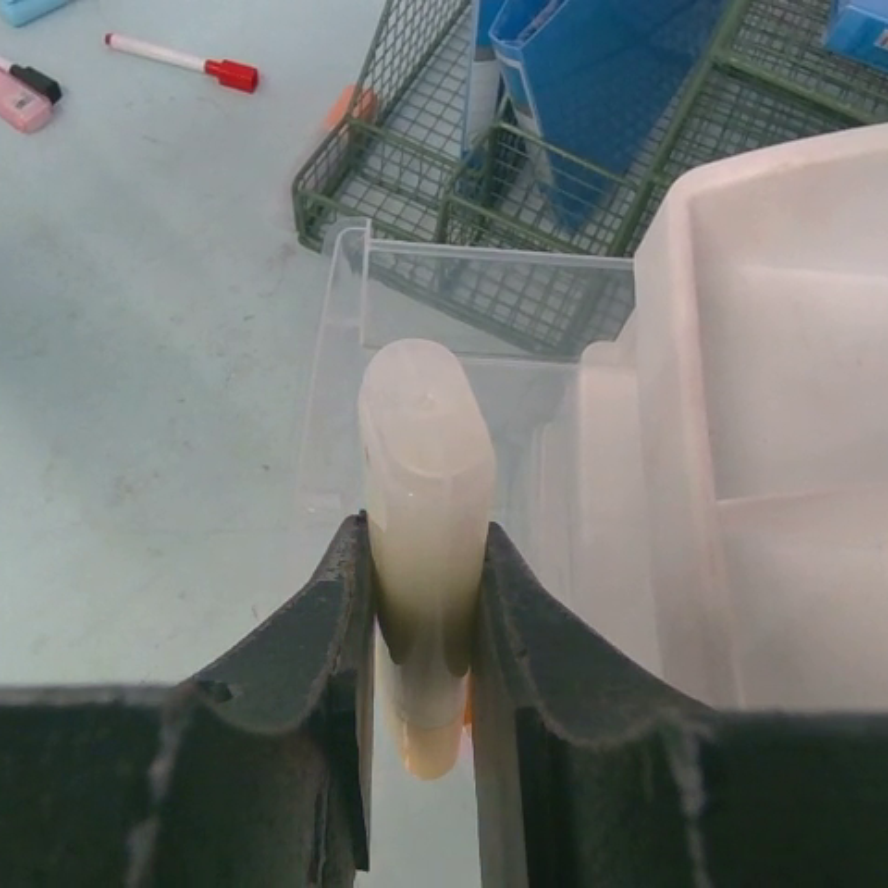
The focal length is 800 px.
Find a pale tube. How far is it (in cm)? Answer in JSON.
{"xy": [422, 424], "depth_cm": 10.6}
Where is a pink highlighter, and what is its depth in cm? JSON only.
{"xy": [24, 110], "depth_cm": 48.7}
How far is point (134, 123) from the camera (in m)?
0.507
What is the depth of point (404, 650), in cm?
12.8
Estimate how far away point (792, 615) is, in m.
0.179
